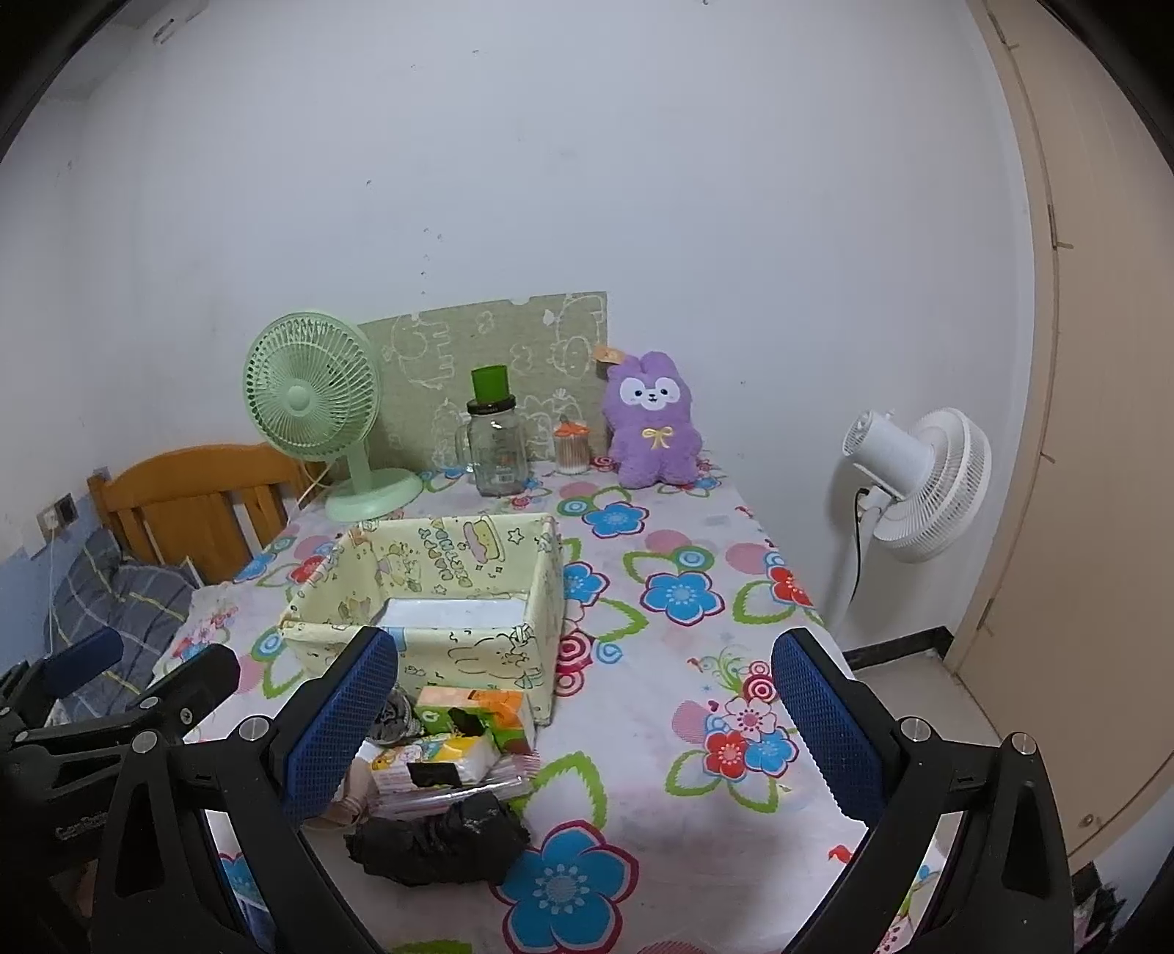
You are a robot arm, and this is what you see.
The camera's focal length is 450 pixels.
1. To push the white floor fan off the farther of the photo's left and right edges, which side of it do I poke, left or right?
Right.
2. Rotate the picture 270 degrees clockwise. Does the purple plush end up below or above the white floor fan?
Below.
